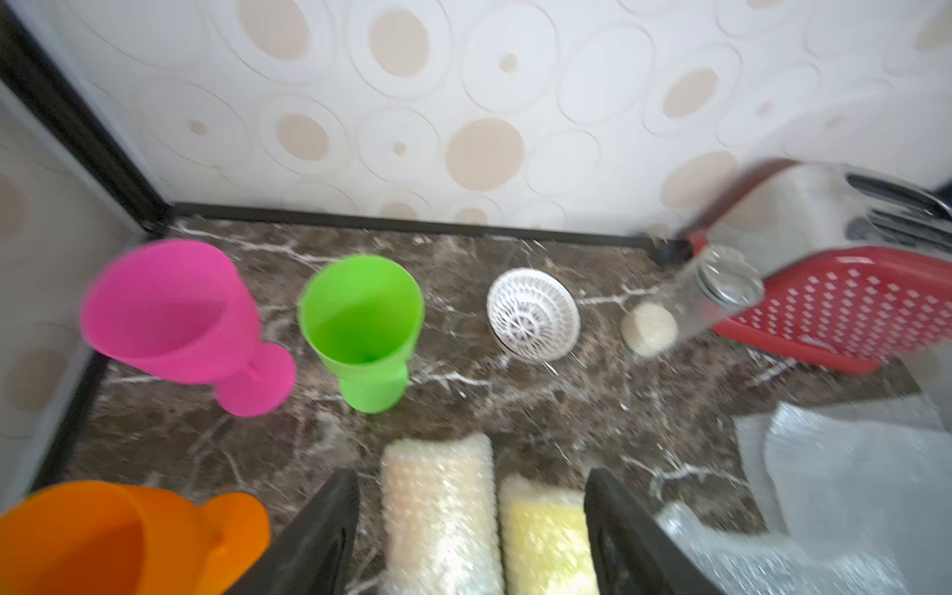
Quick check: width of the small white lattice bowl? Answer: 11.5 cm
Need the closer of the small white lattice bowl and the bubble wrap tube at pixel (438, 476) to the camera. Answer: the bubble wrap tube
